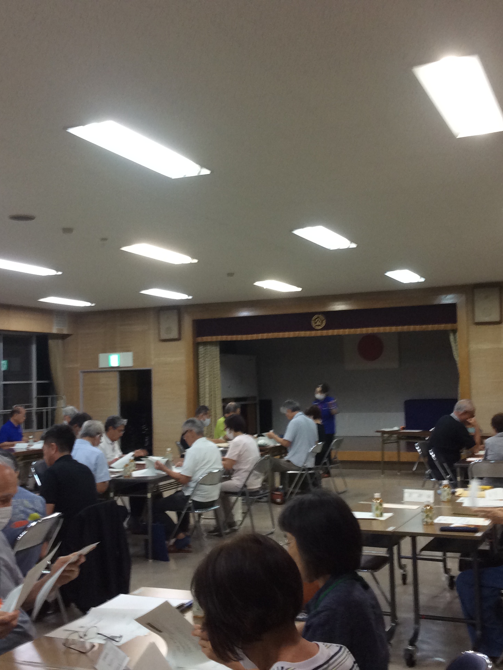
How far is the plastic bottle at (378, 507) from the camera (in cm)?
473.9
